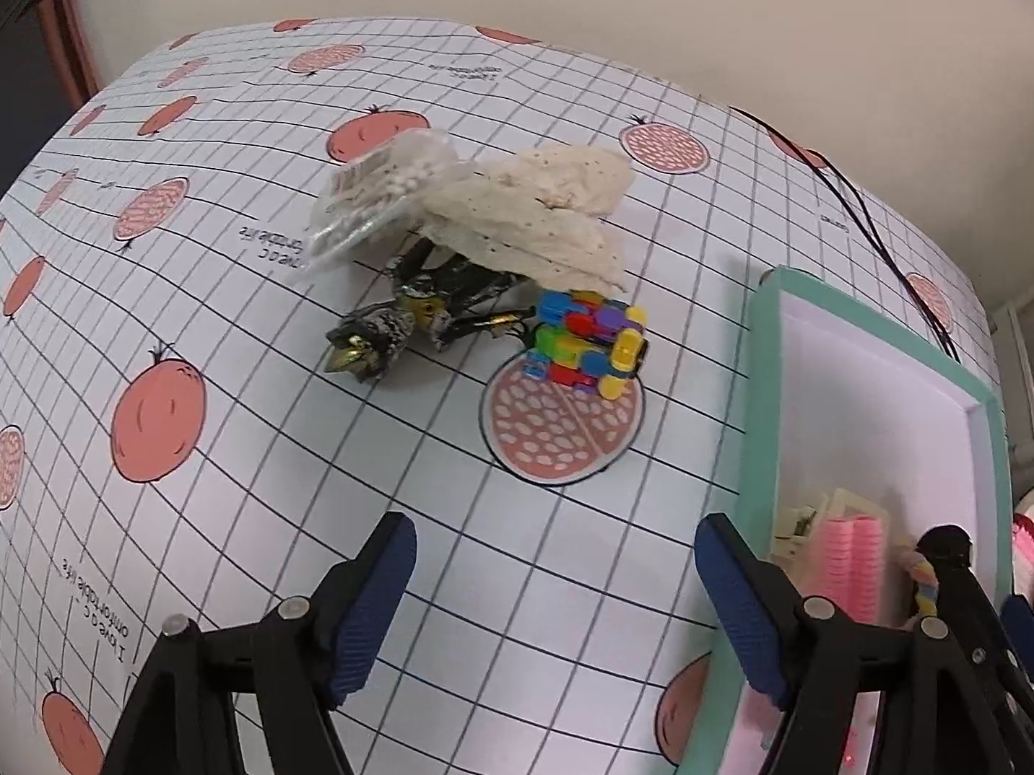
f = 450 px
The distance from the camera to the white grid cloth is 16.5 centimeters.
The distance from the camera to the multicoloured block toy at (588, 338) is 17.3 centimeters.
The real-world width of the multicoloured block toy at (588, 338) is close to 4.4 centimeters.
